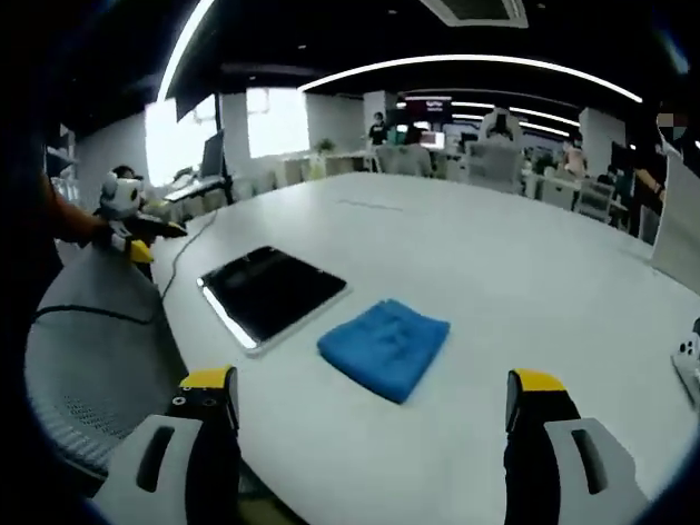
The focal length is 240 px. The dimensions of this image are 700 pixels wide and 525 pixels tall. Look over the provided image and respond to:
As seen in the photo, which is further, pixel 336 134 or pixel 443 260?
pixel 336 134

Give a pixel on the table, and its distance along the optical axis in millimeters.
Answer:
(528,284), 283 millimeters

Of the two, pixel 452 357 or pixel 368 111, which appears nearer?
pixel 452 357

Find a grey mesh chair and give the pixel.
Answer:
(94,362)

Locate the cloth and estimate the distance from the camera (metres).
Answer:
(385, 346), 0.203 metres

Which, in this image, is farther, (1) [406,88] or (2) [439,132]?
(1) [406,88]

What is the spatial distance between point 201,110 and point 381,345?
5128 millimetres

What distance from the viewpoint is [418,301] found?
277mm

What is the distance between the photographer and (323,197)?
803 millimetres

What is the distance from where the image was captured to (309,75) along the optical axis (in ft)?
12.957

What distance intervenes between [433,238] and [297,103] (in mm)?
5758

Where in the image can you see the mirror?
(270,291)

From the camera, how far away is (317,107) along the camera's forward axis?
489.1 centimetres

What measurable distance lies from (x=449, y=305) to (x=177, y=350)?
1.111ft

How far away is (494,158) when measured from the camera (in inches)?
61.75

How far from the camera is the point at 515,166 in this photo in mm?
1477

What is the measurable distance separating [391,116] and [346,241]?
164.98 inches

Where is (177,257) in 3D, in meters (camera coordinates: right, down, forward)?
(-0.417, -0.014, 0.455)

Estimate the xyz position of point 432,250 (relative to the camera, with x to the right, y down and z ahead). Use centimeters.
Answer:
(14.4, -2.1, 39.4)

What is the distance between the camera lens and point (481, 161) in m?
1.659

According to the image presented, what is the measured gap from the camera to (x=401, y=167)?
195.5 centimetres
